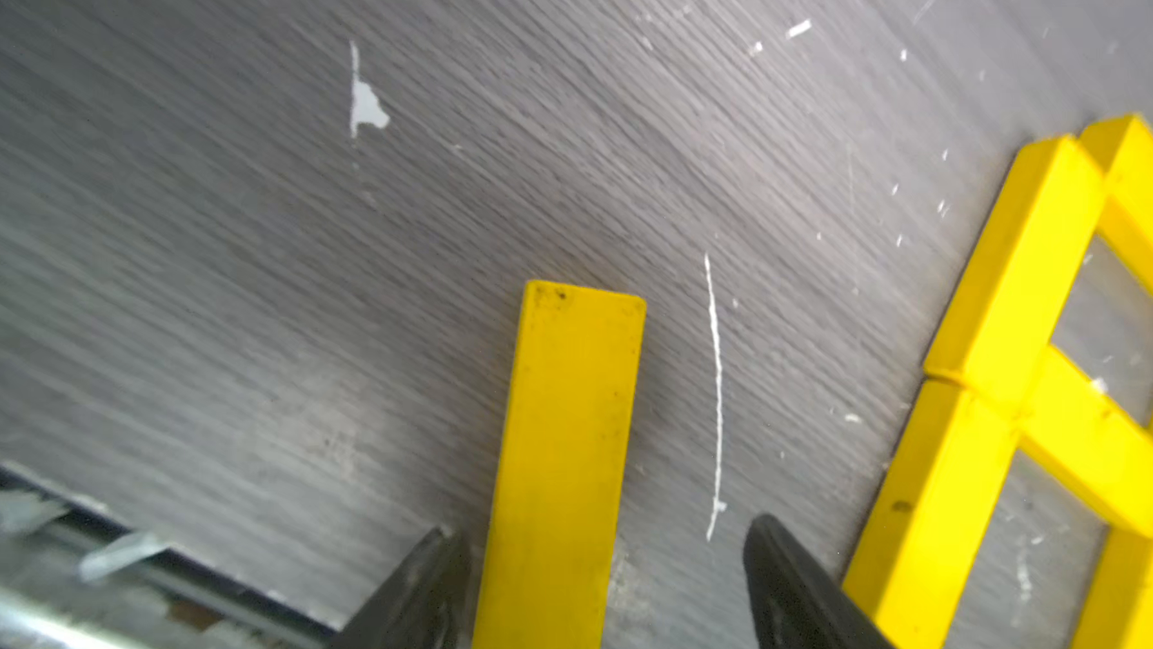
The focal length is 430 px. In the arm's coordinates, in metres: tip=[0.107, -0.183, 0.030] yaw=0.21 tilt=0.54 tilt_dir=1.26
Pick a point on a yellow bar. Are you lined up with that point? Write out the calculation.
Yellow bar: at (581, 329)
Spot straight below the gripper: (594, 536)
Offset right in the picture ≈ -0.004 m
Offset up in the picture ≈ 0.044 m
Picture right, in the arm's axes = (cos(yaw), sin(yaw)) = (cos(0.21), sin(0.21)) = (0.978, 0.208)
Picture up, in the arm's axes = (-sin(yaw), cos(yaw)) = (-0.208, 0.978)
Move = offset right · picture right + offset up · picture up = -0.004 · (0.978, 0.208) + 0.044 · (-0.208, 0.978) = (-0.013, 0.042) m
New position = tip + move = (0.107, -0.183) + (-0.013, 0.042) = (0.094, -0.141) m
Distance to move = √((-0.013)² + 0.042²) = 0.044 m
Lined up (within 0.02 m)? 0.044 ≥ 0.02, so no
